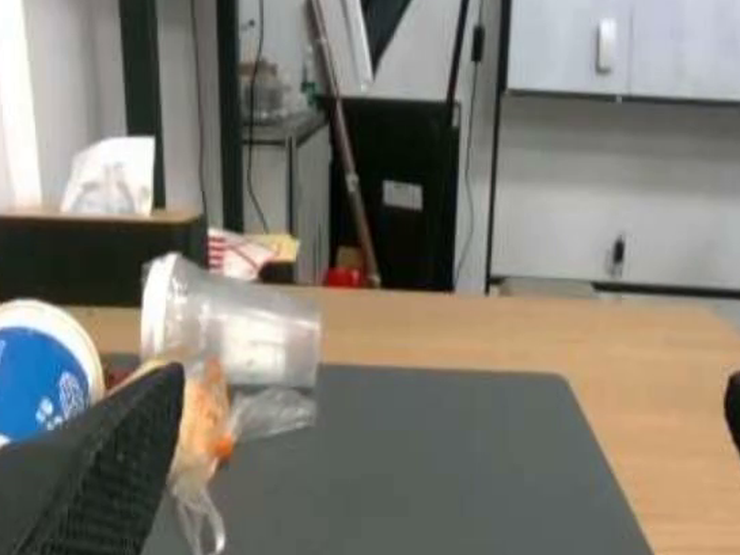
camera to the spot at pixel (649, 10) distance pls ~2408mm
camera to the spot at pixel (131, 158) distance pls ~793mm
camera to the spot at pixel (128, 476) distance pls ~94mm
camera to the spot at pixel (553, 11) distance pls ~2431mm
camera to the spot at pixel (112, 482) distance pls ~90mm
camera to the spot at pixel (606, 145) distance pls ~2859mm
